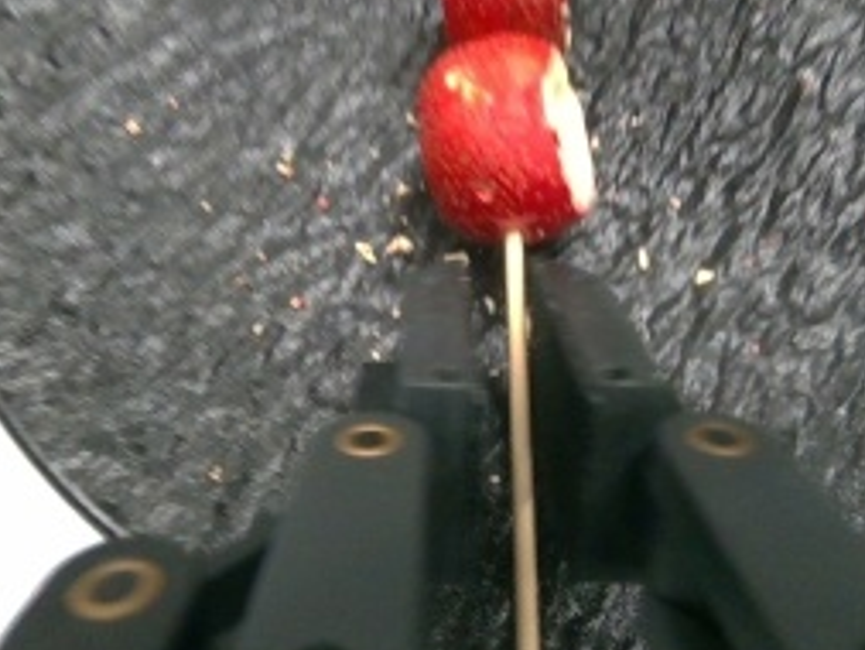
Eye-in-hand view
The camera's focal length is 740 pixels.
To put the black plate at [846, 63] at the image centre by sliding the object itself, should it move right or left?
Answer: Left.
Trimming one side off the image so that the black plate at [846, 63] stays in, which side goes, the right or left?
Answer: Left.
